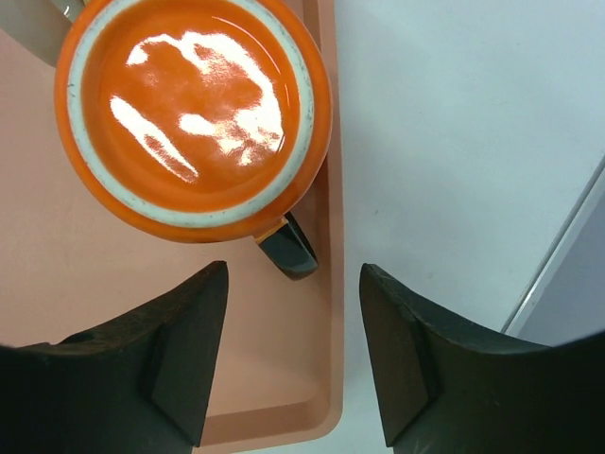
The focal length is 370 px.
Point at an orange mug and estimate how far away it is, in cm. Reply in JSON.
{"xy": [194, 103], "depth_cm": 10.6}
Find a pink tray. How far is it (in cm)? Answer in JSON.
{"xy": [77, 267], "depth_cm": 19.8}
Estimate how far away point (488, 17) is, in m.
0.204
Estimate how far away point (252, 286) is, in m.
0.210
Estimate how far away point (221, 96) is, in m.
0.106
